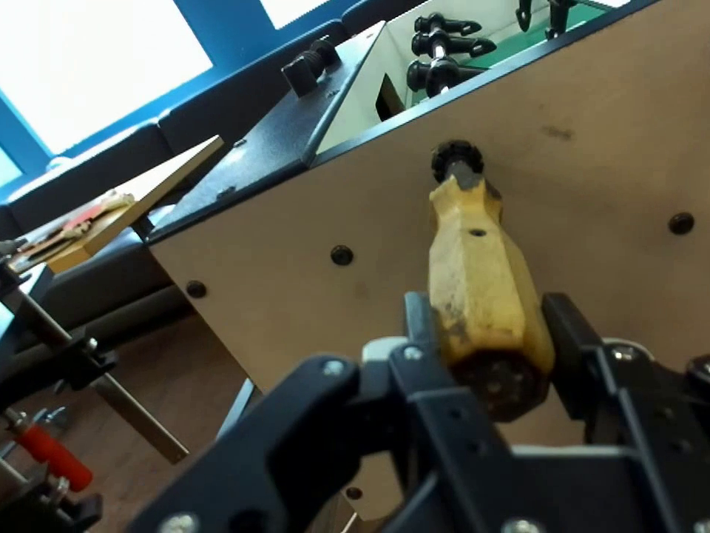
Question: What is the depth value of point column 402, row 51? Use a full sentence.
Answer: Relative to the camera, point column 402, row 51 sits at a depth of 94.7 centimeters.

Question: Estimate how far from the lens point column 216, row 399 is. Use a full sentence.
Answer: The distance from the camera to point column 216, row 399 is 211.1 centimeters.

Question: Where along the depth axis is point column 557, row 417, counting from the camera? Use a full sentence.
Answer: From where the picture was taken, point column 557, row 417 is about 39.0 centimeters away.

Question: Which of the two, point column 614, row 69 or point column 135, row 251, is further from the camera? Use a full sentence.
Answer: For point column 614, row 69 versus point column 135, row 251, the deeper object is point column 135, row 251.

Question: Point column 220, row 235 vs point column 349, row 117: is the first one farther from the camera? Reply YES or NO.
Answer: NO

Question: Distance between point column 349, row 117 and point column 402, row 51 please
Use a full sentence.
Answer: The 3D distance between point column 349, row 117 and point column 402, row 51 comes to 56.6 centimeters.

